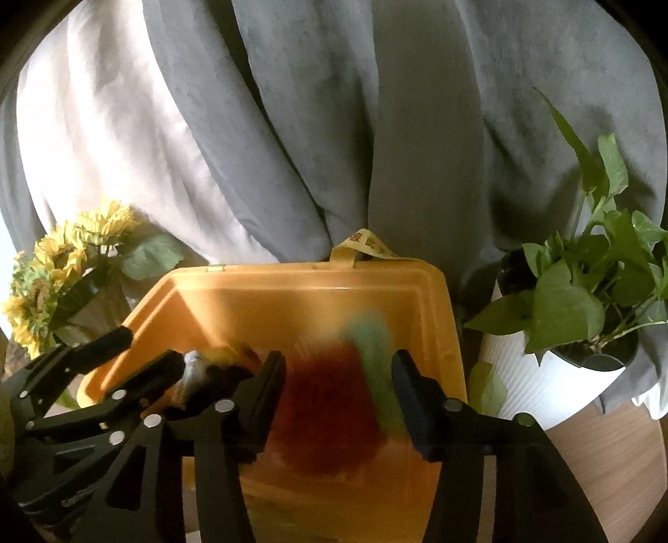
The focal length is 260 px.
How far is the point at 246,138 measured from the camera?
0.193 m

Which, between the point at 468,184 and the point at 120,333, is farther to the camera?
the point at 468,184

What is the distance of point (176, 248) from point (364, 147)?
258 mm

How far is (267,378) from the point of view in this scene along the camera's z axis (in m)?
0.093

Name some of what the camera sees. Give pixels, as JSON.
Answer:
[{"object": "white pot", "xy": [560, 371]}]

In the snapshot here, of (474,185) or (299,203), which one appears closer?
(474,185)

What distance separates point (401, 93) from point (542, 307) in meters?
0.150

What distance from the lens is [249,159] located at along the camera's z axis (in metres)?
0.210

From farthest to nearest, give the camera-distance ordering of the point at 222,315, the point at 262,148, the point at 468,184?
1. the point at 222,315
2. the point at 262,148
3. the point at 468,184

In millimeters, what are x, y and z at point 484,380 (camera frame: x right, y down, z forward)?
(90, 57, 131)

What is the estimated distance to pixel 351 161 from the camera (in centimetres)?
22.6

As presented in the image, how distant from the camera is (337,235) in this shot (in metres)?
0.283

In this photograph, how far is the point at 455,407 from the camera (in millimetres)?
72

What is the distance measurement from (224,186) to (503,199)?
1.166 feet

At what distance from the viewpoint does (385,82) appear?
0.420 feet

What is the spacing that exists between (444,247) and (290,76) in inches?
8.11

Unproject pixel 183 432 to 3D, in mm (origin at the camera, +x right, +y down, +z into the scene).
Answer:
(-49, 46, 62)

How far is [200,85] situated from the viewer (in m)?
0.152
